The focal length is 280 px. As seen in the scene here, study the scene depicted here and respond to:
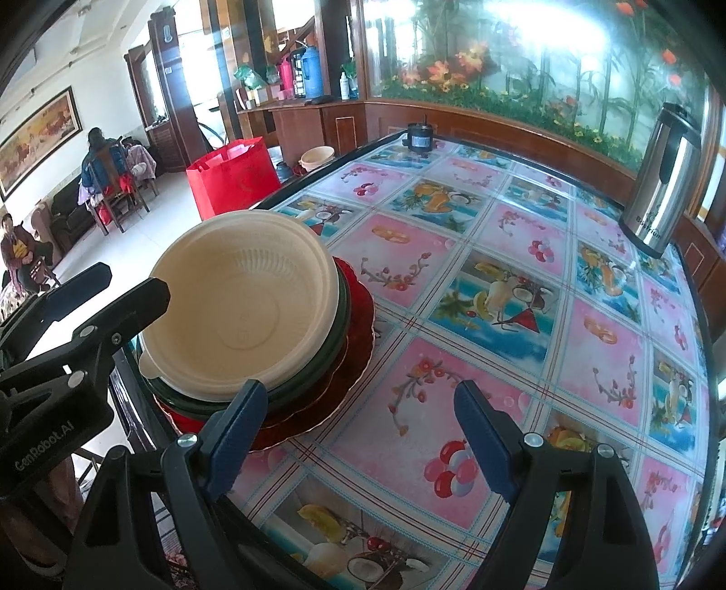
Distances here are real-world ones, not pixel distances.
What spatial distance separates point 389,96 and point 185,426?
5.129 ft

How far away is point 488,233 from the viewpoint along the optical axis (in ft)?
1.121

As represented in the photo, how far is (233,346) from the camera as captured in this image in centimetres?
19.4

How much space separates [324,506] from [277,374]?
0.349ft

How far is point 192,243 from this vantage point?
7.45 inches

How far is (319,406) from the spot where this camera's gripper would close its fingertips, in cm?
5.0

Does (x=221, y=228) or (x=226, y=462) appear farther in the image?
(x=221, y=228)

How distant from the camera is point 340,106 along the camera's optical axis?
4.000 ft

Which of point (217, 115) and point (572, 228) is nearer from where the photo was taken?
point (572, 228)

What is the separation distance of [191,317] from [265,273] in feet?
0.233

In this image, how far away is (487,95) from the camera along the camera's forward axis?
2.998ft

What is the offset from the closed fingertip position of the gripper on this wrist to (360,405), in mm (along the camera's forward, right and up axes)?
(84, -1, -42)

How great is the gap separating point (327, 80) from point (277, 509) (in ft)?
5.797

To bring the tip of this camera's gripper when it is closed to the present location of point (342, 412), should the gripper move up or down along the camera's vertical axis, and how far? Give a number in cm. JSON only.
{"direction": "down", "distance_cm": 4.7}

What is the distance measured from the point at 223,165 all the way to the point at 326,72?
3.761 ft

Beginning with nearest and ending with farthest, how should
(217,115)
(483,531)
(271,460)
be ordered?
(483,531)
(271,460)
(217,115)

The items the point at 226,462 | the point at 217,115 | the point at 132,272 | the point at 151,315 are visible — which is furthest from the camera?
the point at 217,115

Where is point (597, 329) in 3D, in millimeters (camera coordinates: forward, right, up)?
(231, 268, -26)

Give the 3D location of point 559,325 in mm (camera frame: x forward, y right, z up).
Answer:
(242, 211, -19)

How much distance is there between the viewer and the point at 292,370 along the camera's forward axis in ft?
0.496

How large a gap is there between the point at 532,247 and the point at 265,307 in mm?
335

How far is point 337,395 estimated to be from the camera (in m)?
0.170

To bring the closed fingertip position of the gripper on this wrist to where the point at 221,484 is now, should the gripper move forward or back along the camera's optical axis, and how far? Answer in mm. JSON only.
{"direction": "back", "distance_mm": 68}

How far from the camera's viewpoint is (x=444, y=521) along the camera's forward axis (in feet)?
0.480

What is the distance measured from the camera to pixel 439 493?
0.162 m

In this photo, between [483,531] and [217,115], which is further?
[217,115]

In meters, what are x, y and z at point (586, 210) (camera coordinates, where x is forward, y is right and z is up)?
(0.387, 0.439, 0.187)
